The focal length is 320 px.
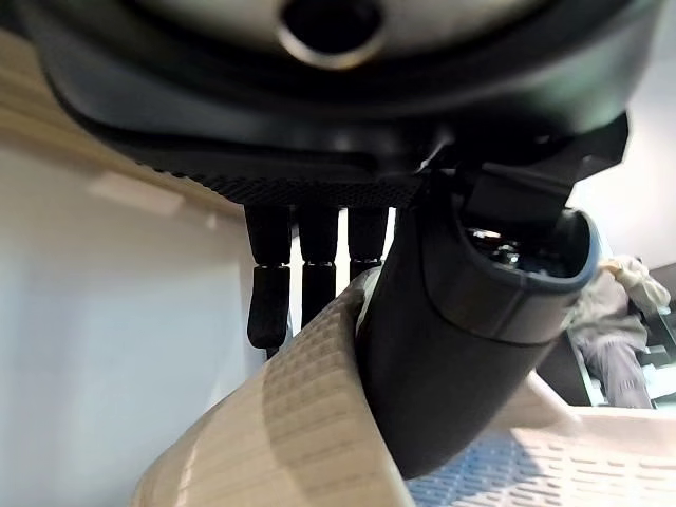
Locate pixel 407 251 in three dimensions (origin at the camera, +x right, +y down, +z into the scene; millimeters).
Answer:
(11, -3, 65)

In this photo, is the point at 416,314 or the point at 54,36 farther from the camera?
the point at 416,314

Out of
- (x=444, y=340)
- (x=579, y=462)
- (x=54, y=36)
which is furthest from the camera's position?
(x=579, y=462)

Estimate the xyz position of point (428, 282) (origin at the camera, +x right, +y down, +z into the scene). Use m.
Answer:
(0.014, 0.003, 0.061)

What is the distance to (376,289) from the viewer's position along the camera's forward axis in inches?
3.06

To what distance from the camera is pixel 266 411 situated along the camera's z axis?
80 mm

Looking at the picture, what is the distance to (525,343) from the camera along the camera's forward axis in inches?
2.40

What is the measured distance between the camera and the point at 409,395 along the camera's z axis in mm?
74

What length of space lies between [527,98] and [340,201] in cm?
5.1

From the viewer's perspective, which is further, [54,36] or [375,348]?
[375,348]

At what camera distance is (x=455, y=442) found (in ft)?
0.271

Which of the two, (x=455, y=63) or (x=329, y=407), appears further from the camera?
(x=329, y=407)

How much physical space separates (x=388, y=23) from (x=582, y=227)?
0.051 metres

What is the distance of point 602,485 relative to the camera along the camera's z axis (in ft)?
0.522

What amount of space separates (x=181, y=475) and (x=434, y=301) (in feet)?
0.278

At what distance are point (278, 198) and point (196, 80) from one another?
4.2 cm

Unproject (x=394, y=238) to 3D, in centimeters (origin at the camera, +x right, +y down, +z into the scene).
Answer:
(0.9, -0.6, 7.2)

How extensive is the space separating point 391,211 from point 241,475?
0.111 meters

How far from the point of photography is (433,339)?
64mm

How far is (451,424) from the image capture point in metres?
0.077

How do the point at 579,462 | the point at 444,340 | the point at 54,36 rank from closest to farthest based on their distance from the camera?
the point at 54,36 < the point at 444,340 < the point at 579,462

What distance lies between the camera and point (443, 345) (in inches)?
2.50

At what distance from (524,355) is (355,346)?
0.128 ft
